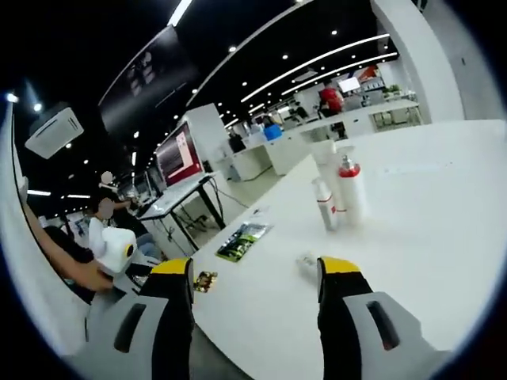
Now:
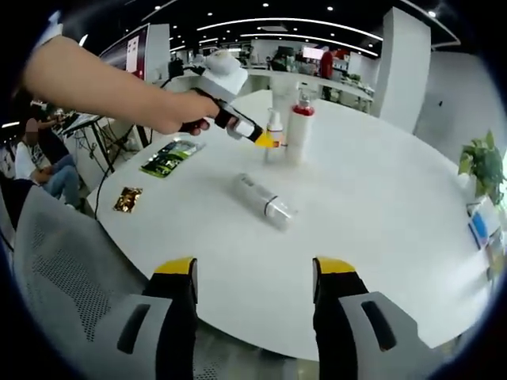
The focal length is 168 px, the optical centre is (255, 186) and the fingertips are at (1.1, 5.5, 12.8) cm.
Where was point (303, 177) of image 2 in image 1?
[368, 237]
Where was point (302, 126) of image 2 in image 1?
[351, 188]
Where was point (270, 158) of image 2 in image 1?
[333, 226]
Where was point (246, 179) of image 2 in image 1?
[308, 258]
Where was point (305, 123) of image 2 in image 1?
[354, 184]
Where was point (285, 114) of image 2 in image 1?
[333, 179]
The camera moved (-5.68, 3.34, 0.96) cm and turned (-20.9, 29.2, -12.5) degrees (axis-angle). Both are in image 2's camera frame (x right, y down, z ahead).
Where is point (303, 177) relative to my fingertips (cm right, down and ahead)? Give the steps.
In image 1: (368, 237)
Lens distortion: too large to triangulate
Depth by eye: about 33.3 cm
Right of the camera: about 9.7 cm
Down from the camera: about -1.9 cm
Offset = (right, down, depth) - fingertips = (9.7, -1.9, 33.3) - (1.1, 5.5, 12.8) = (8.6, -7.4, 20.5) cm
Between the fingers? no
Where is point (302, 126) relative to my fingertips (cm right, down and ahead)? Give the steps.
In image 1: (351, 188)
Lens distortion: too large to triangulate
Depth by eye: about 29.7 cm
Right of the camera: about 9.0 cm
Down from the camera: about -11.6 cm
Offset = (right, down, depth) - fingertips = (9.0, -11.6, 29.7) - (1.1, 5.5, 12.8) = (7.9, -17.1, 16.9) cm
Between the fingers? no
